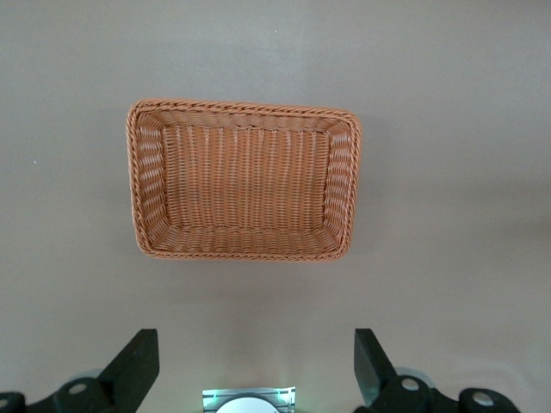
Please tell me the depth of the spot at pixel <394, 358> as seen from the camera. 27.4in, roughly.
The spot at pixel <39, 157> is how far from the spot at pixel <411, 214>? Roughly 25.2in.
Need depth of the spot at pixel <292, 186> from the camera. Close to 22.6in.
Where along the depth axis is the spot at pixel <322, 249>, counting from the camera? It's 22.0in away.
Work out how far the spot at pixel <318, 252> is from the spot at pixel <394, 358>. About 13.0in.
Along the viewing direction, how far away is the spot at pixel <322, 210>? Depth: 23.2in.
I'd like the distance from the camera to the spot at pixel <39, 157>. That's 21.0in.
